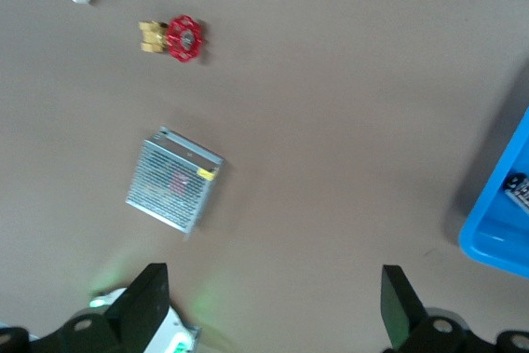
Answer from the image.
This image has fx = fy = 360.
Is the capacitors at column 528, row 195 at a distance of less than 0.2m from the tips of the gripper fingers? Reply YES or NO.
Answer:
NO
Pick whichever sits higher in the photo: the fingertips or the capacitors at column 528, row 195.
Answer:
the capacitors at column 528, row 195
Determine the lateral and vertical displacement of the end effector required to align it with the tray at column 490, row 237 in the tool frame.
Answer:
right by 0.255m, then down by 0.077m
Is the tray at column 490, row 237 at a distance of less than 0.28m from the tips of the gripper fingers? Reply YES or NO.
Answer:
NO
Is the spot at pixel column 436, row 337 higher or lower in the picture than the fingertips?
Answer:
lower
